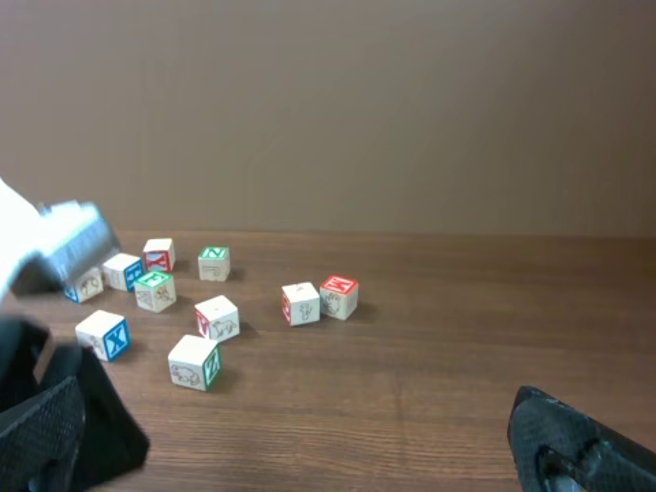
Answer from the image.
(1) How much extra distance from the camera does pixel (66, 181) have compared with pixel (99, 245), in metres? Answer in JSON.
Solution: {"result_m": 0.394}
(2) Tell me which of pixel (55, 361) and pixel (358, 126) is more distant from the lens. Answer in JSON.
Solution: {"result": "pixel (358, 126)"}
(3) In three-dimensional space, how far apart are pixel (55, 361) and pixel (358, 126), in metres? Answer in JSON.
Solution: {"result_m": 0.478}
